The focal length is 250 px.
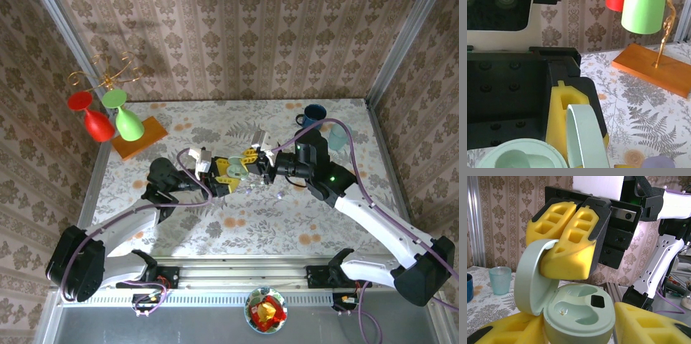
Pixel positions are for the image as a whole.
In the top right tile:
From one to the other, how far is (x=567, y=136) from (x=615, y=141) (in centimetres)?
40.2

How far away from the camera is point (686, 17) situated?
2.658ft

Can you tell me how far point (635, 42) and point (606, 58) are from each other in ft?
0.623

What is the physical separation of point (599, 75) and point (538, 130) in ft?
1.596

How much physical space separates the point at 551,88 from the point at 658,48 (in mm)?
682

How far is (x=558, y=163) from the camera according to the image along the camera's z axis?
0.110 metres

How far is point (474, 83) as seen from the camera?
15.1 cm

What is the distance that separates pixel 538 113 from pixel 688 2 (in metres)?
0.776

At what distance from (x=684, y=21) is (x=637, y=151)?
54.4 centimetres

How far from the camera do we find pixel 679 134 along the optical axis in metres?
0.508

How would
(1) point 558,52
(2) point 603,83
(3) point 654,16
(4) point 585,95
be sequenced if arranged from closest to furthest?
(4) point 585,95 → (1) point 558,52 → (3) point 654,16 → (2) point 603,83

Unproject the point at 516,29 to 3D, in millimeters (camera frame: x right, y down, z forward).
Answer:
(-32, -28, 130)

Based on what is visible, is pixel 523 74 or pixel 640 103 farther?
pixel 640 103

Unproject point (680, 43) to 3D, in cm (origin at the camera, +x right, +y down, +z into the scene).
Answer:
(34.1, -13.8, 82.2)

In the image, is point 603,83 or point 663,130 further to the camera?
point 603,83

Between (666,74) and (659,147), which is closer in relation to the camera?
(659,147)

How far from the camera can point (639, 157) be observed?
0.466m

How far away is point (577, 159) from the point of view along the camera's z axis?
106 millimetres

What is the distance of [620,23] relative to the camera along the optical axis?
30.99 inches

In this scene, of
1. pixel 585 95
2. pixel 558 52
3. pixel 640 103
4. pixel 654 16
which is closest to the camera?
pixel 585 95

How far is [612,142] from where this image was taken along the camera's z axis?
1.620 ft

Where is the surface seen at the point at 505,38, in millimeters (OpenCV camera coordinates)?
(-45, -28, 160)

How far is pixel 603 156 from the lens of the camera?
3.19 inches
